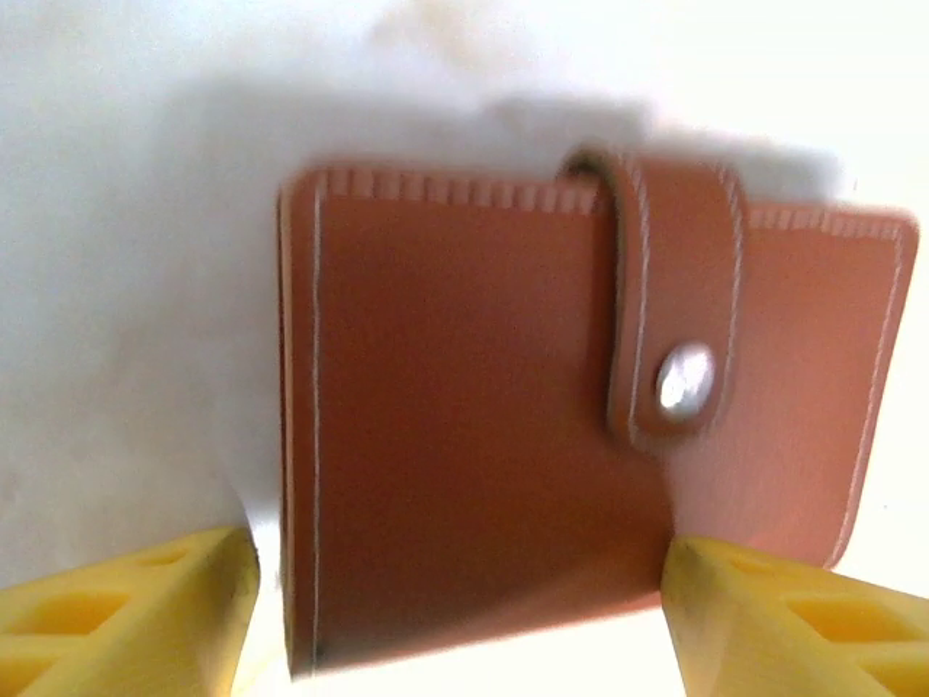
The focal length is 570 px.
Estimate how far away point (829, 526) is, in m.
0.107
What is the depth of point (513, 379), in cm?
7.6
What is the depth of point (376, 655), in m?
0.081
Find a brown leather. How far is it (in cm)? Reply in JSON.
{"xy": [469, 320], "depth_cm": 7.2}
